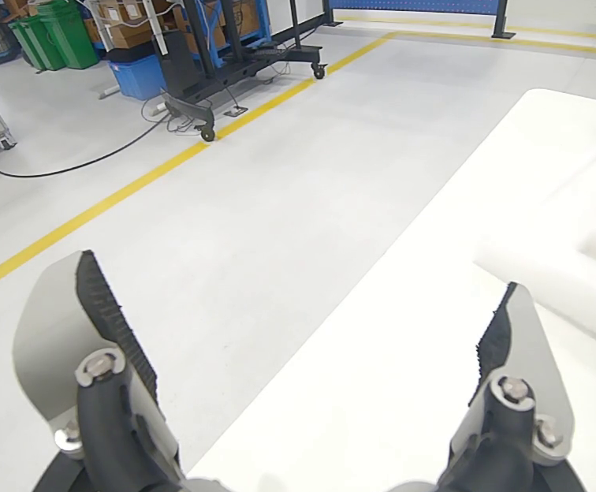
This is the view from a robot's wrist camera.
**Along the viewing direction, how far away is the spot at pixel <453, 290> (metres)?**
That's 0.36 m.

**Along the viewing direction, how far away is the yellow-lined floor near <299, 117> (metres)?**
2.12 m.

**Depth of the spot at pixel <418, 9> from the viewer (metres)?**
Somewhere near 3.01 m.

**How far back from the lens is the spot at pixel <321, 169> (metres)?**
The camera is 1.70 m from the spot at pixel <321, 169>.

**Is the spot at pixel <69, 437> more distant from the camera than 0.033 m? (yes/no)**
yes

